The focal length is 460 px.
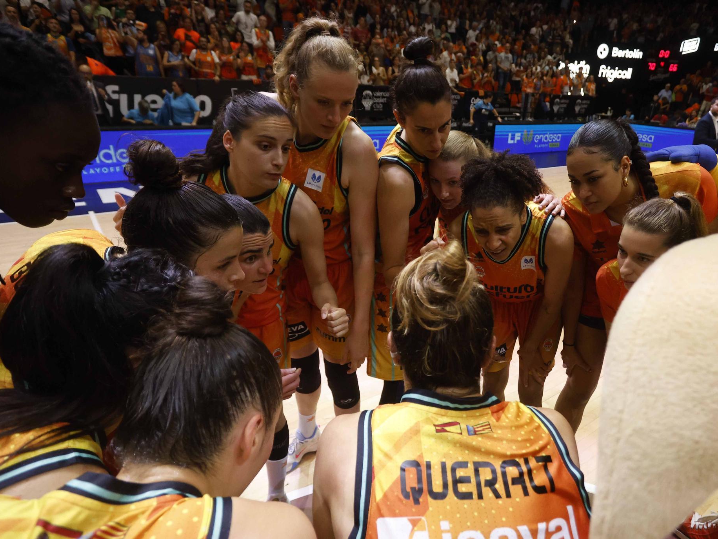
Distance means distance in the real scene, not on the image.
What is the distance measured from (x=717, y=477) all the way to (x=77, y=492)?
783mm

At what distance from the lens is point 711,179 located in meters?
2.00

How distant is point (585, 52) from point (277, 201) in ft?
67.9

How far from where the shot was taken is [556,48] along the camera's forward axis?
15.7 m

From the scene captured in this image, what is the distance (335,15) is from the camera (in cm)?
202

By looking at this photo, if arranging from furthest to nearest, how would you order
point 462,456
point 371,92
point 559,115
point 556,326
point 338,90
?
point 559,115
point 371,92
point 556,326
point 338,90
point 462,456

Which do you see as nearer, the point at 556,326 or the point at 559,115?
the point at 556,326

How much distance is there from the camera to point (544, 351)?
2.24 metres

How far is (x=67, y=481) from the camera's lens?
76 centimetres

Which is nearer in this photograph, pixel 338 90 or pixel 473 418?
pixel 473 418

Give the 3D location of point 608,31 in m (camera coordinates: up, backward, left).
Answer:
(9.31, -18.07, -9.77)

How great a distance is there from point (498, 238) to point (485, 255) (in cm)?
19

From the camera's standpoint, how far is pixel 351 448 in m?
1.03

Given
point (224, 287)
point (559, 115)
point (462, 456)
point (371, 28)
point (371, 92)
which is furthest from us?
point (559, 115)

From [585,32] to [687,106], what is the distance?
5042mm

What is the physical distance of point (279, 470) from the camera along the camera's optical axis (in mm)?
2035

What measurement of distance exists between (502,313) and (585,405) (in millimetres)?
711

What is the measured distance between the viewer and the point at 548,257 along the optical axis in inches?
76.9

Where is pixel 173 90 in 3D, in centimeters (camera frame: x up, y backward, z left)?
(262, -675, 272)

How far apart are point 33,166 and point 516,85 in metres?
14.1

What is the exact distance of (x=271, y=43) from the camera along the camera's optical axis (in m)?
8.89

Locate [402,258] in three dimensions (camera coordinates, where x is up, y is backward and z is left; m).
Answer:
(0.05, -2.13, -0.20)

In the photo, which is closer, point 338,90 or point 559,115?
point 338,90
